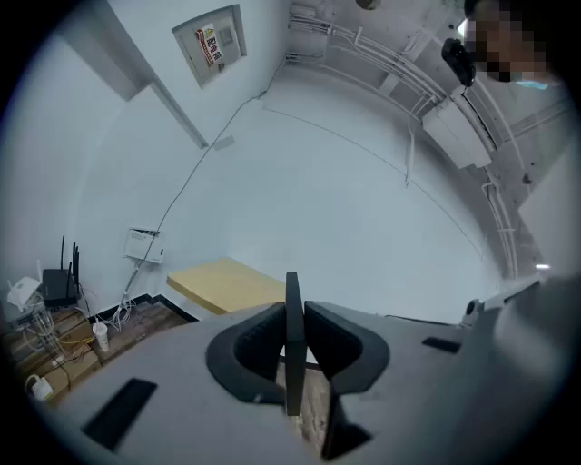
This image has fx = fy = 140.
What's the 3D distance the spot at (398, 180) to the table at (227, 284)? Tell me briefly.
Around 167.0 centimetres.

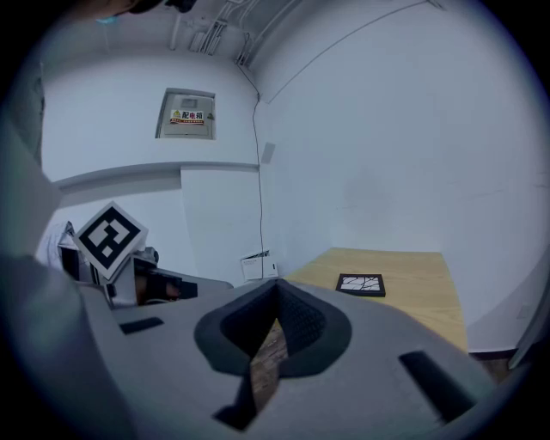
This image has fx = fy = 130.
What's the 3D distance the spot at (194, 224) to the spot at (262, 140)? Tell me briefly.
Around 90.0 centimetres.

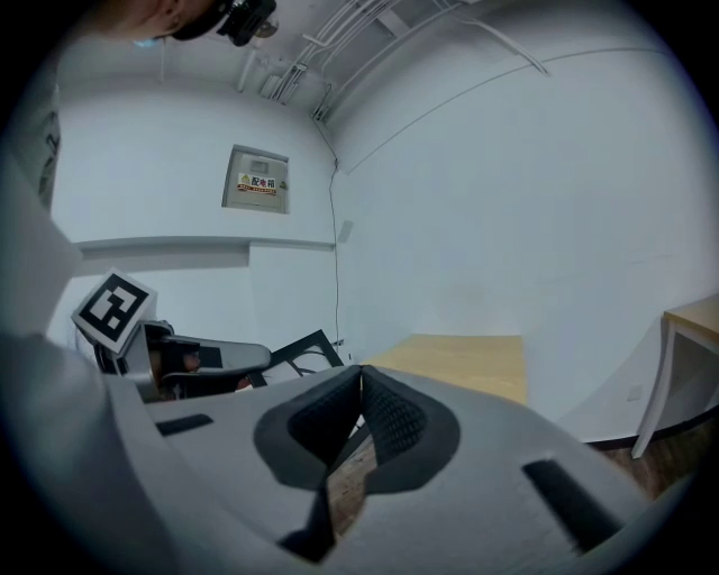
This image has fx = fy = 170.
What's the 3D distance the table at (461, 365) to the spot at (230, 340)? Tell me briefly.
Around 124.3 centimetres.

